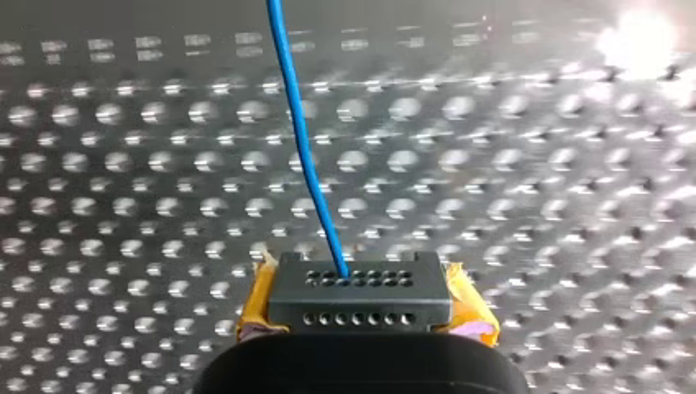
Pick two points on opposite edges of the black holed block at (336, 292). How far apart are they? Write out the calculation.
Physical size ≈ 4.1 cm
Edge pixels: (270, 292), (448, 292)
Size in pixels = 448 - 270 = 178 px
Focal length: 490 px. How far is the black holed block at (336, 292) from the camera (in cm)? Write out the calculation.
Depth = focal length * physical size / size in pixels = 490 * 4.1 / 178 = 11.3 cm
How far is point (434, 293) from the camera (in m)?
0.111
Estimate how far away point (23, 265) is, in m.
0.235
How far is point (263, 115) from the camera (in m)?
0.195
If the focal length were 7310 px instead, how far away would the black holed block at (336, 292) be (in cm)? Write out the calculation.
Depth = focal length * physical size / size in pixels = 7310 * 4.1 / 178 = 168.4 cm
